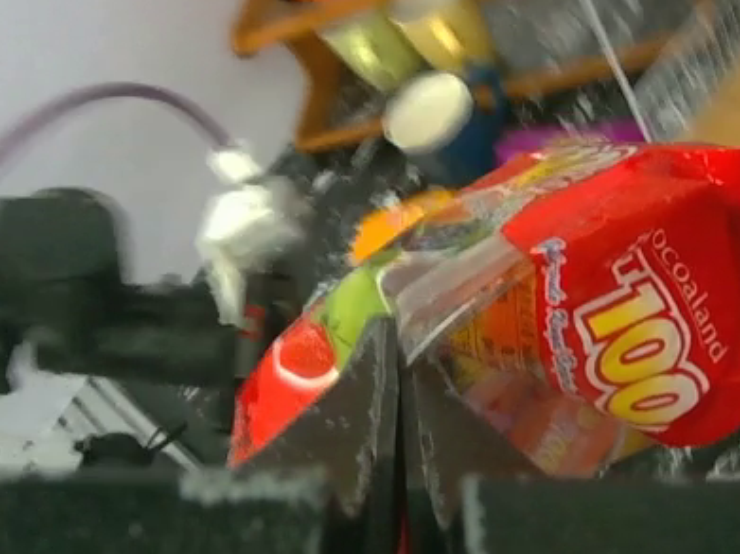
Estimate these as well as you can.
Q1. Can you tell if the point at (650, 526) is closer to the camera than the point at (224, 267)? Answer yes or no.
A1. Yes

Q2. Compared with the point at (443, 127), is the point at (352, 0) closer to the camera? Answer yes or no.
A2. No

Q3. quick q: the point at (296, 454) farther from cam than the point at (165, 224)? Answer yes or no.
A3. No

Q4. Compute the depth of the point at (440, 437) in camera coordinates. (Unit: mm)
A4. 87 mm

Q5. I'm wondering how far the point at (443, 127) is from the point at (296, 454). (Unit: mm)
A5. 584 mm

